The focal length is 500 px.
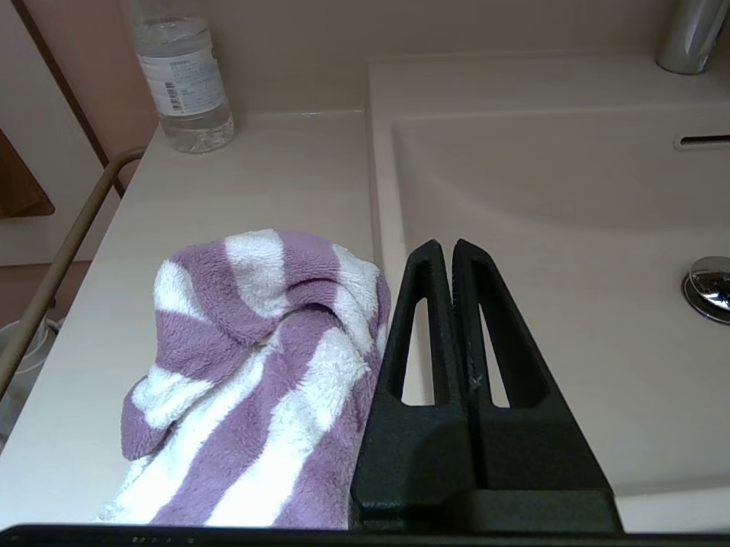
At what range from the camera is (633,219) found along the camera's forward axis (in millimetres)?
455

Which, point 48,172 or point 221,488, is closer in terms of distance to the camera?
point 221,488

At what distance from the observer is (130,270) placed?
389 mm

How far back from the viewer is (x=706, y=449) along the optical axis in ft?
1.005

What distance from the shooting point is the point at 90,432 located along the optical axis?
29.5 centimetres

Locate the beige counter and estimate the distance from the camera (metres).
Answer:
[249, 174], 0.465 metres

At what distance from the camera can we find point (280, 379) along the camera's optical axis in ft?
0.772

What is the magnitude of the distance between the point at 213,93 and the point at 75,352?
0.834 ft

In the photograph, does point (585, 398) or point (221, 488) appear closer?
point (221, 488)

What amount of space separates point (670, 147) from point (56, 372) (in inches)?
20.65

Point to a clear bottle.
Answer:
(181, 75)

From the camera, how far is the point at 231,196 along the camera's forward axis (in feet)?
1.461

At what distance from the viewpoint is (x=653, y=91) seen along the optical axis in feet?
1.399

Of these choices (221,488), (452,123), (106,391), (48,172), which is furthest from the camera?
(48,172)

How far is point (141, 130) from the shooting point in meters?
0.544

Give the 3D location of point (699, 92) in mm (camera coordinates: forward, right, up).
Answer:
(425, 303, 164)

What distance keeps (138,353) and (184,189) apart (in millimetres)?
180

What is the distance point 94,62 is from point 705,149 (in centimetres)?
58.9

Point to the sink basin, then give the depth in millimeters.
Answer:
(601, 197), 466 millimeters

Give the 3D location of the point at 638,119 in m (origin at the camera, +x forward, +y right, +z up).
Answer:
(0.419, 0.241, 0.137)
